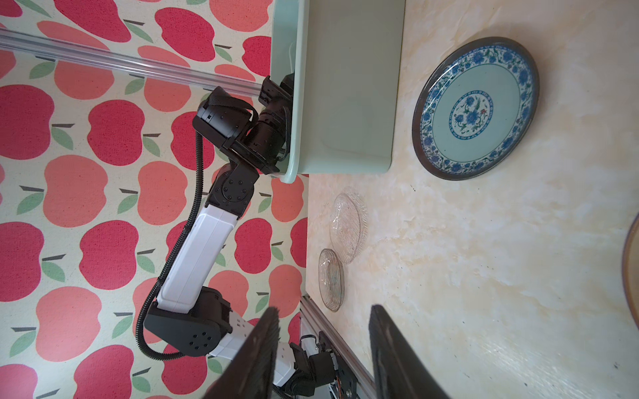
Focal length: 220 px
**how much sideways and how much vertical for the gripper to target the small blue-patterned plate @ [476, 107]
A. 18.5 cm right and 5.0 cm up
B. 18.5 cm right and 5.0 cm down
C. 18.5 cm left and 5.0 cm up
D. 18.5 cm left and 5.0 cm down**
A. 18.5 cm right and 5.0 cm up

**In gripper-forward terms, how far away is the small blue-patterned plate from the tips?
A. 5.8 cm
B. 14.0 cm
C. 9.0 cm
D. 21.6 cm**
D. 21.6 cm

